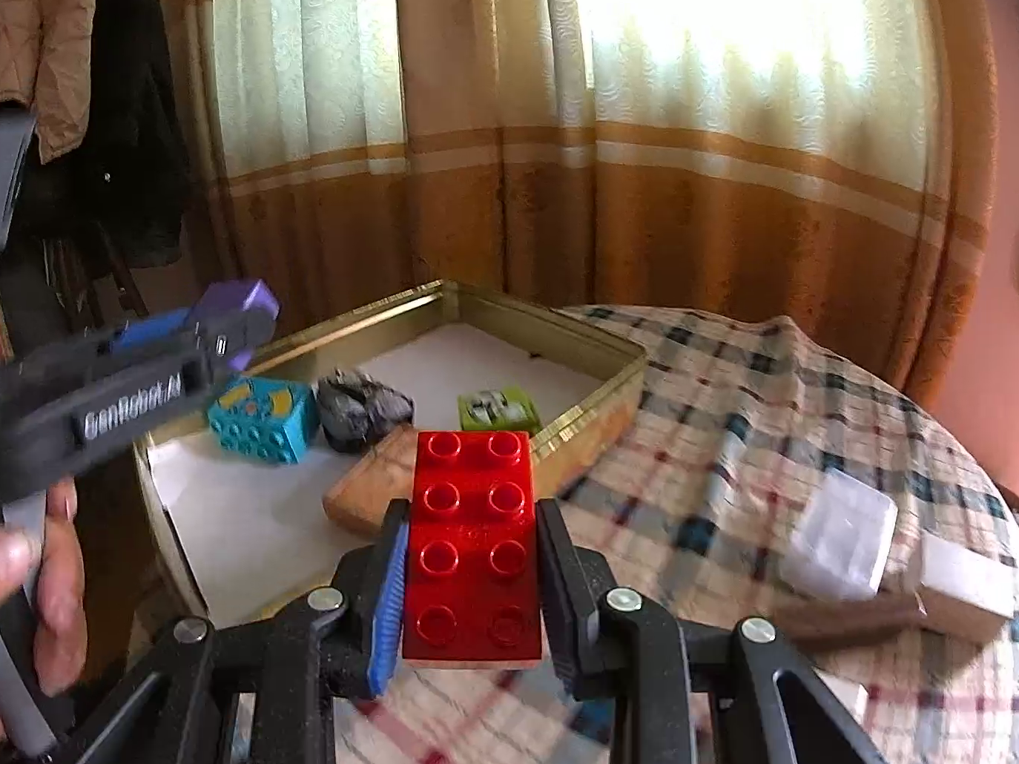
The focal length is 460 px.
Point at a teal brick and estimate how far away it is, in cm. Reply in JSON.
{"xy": [261, 423], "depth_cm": 24.6}
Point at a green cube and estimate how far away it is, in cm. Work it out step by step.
Location: (498, 409)
Opposite edges: (457, 406), (537, 412)
Size in pixels = sqrt((537 - 457)**2 + (412 - 406)**2) = 80 px
Physical size ~ 4.4 cm
Depth = focal length * physical size / size in pixels = 460 * 4.4 / 80 = 25.3 cm
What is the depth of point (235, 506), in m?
0.231
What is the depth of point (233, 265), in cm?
136.0
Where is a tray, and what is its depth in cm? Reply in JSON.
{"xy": [613, 348], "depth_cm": 29.6}
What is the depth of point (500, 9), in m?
0.551
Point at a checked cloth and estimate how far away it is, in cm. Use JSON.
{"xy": [762, 419], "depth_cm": 28.0}
